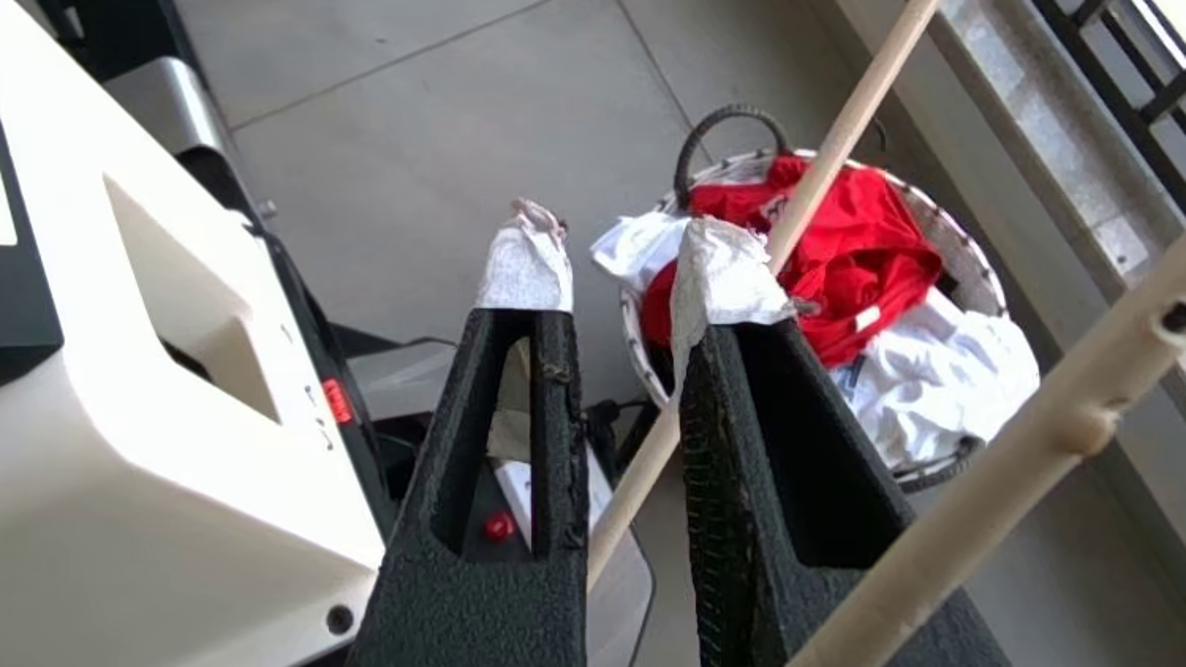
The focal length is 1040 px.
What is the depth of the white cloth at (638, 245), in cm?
107.9
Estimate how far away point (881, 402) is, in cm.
95.3
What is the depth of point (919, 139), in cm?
132.2
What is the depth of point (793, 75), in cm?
144.7
